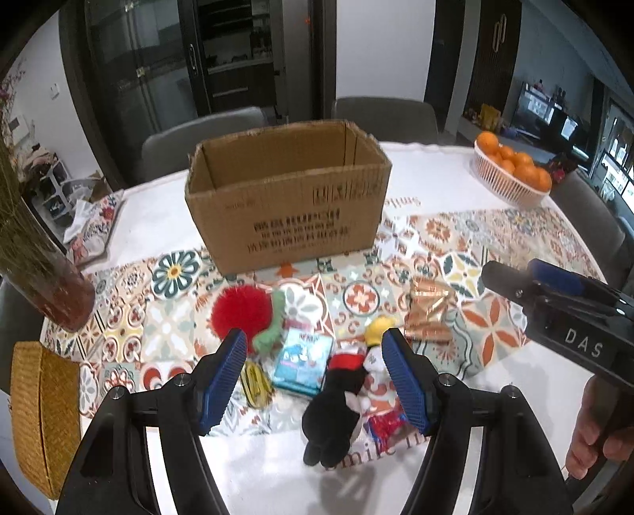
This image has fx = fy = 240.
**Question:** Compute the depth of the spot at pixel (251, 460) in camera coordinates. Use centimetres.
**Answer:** I'd say 20.1 centimetres.

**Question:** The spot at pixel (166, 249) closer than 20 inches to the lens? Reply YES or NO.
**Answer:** YES

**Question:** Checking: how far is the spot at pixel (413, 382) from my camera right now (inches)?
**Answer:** It's roughly 3.0 inches from the lens.

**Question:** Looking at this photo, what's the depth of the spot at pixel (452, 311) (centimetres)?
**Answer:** 30.0 centimetres, roughly.

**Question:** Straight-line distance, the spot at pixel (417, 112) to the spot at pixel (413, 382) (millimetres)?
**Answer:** Looks like 795 millimetres.

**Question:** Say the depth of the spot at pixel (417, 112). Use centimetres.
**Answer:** It's roughly 59.6 centimetres from the lens.

